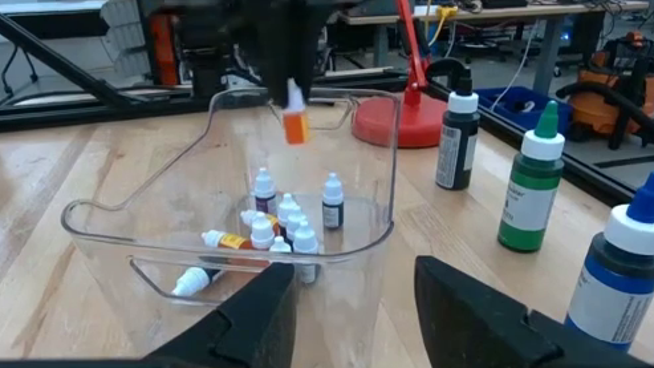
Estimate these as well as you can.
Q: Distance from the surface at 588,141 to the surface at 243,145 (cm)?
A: 233.0 cm
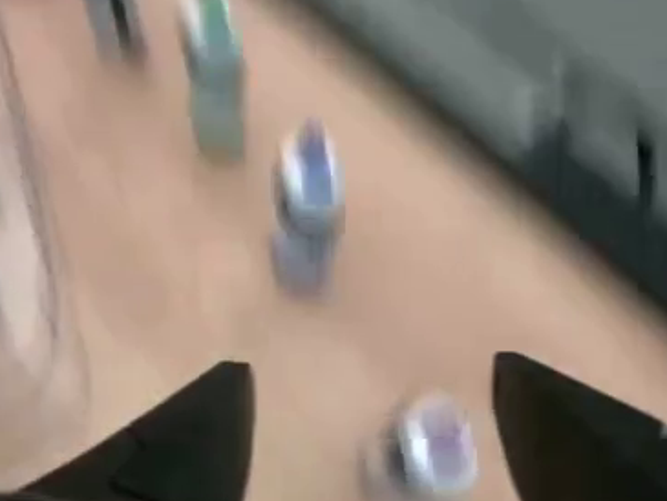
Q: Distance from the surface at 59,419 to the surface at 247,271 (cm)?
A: 12.9 cm
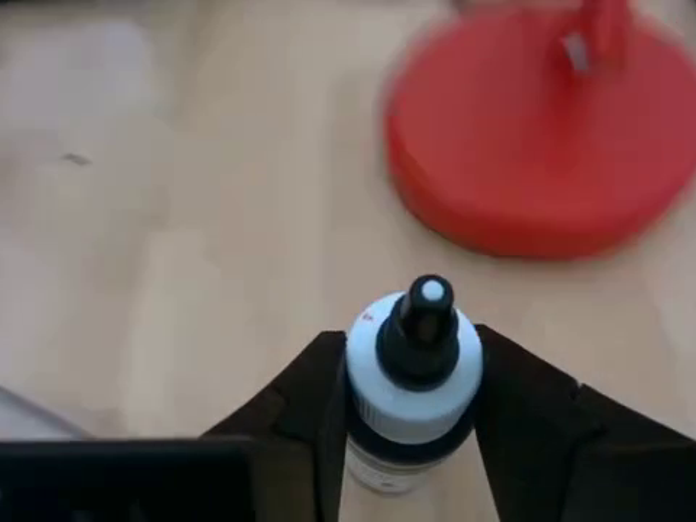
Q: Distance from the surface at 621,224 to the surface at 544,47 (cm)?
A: 9.5 cm
